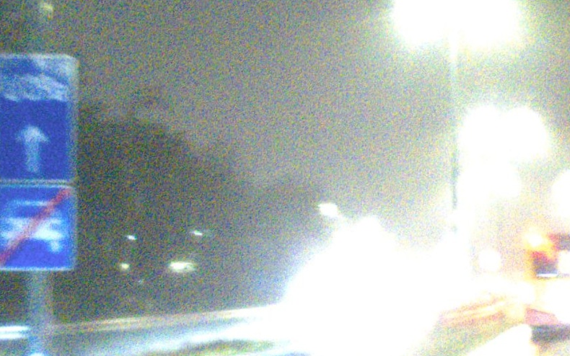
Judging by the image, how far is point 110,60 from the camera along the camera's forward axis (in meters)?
8.69

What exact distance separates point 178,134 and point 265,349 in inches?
200

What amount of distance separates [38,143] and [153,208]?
946 mm

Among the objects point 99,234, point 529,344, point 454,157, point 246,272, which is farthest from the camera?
point 246,272

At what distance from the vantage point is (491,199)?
37215 mm

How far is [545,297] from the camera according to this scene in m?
34.8

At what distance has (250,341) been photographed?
1339 cm

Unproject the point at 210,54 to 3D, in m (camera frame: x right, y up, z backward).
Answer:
(-0.55, 0.86, -8.68)

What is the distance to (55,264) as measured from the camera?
8579mm

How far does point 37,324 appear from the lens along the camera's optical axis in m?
38.4

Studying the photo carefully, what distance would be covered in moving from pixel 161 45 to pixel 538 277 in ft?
91.2

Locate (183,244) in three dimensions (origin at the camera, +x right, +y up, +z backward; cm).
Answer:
(-76, -48, -872)

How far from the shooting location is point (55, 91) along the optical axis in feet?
28.6

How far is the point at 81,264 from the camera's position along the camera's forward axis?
8.57 m

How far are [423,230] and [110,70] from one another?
29338 millimetres

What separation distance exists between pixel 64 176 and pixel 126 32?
1147 mm

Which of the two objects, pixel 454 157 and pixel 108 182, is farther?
pixel 454 157

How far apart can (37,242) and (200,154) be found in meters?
1.35

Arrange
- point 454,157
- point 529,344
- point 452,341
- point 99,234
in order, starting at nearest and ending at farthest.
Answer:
point 99,234, point 452,341, point 529,344, point 454,157

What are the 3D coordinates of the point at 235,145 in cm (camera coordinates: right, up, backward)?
(-37, 22, -874)

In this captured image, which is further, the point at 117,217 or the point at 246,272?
the point at 246,272

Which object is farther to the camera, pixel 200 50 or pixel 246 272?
pixel 246 272

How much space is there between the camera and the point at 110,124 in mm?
8734
